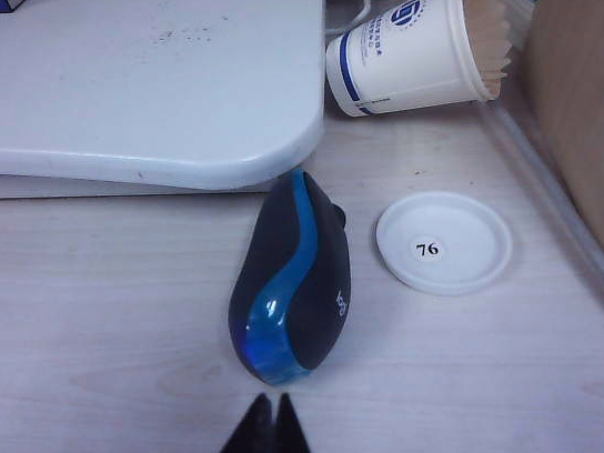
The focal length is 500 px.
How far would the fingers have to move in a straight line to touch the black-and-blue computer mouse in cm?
~9.8 cm
